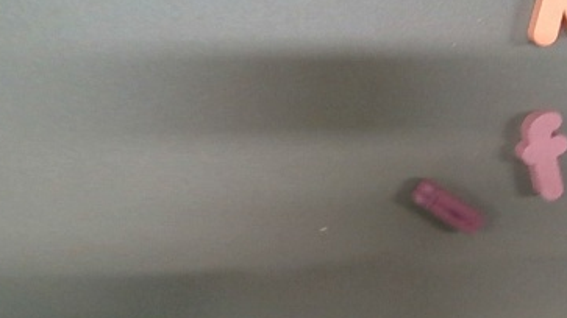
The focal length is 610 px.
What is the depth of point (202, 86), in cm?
20.5
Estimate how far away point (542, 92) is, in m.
0.218
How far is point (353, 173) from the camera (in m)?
0.219
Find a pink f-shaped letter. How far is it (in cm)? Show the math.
Pixel: (541, 148)
Opposite edges: (537, 192), (546, 110)
Apparent size = √((546 - 537)² + (192 - 110)²) = 82 px
Physical size ≈ 3.1 cm
Distance = focal length × physical size / apparent size = 610 × 3.1 / 82 = 23.1 cm
